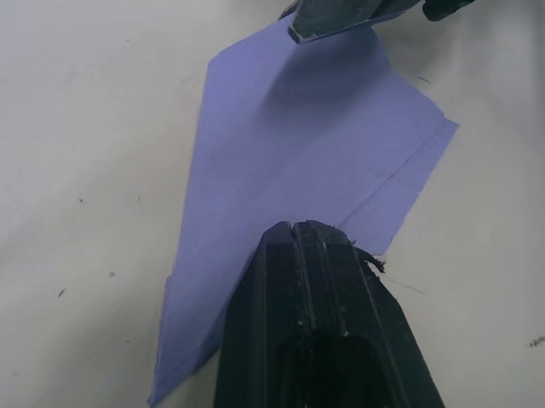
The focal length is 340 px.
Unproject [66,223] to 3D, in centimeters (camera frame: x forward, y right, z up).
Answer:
(9.6, -6.0, -0.6)

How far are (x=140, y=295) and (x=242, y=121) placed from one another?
61 millimetres

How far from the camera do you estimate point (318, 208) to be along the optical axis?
0.100m

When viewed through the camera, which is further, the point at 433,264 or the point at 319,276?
the point at 433,264

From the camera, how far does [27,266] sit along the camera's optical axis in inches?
3.52

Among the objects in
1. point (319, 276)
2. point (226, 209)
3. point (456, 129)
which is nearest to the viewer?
point (319, 276)

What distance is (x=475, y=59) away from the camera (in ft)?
0.496

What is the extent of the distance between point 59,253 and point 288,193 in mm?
67

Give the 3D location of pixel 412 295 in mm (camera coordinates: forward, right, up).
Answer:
(107, 45, -29)

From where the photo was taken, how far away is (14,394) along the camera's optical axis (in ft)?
0.249

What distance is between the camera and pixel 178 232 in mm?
93

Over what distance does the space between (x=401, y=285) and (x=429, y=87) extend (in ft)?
0.292

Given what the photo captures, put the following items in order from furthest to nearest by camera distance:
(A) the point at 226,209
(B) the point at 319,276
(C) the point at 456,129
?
(C) the point at 456,129 > (A) the point at 226,209 > (B) the point at 319,276

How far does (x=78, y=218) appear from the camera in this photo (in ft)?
0.319

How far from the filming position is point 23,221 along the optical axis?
0.310 feet

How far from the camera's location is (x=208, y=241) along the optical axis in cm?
9.0

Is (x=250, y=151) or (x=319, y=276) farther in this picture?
(x=250, y=151)

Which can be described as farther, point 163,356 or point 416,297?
point 416,297

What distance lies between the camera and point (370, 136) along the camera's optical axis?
0.115m

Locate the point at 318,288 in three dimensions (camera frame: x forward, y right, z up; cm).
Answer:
(6.3, 0.9, -1.6)

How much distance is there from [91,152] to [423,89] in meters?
0.130

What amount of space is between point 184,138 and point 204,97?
0.017 metres

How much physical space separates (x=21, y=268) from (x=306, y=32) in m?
0.103
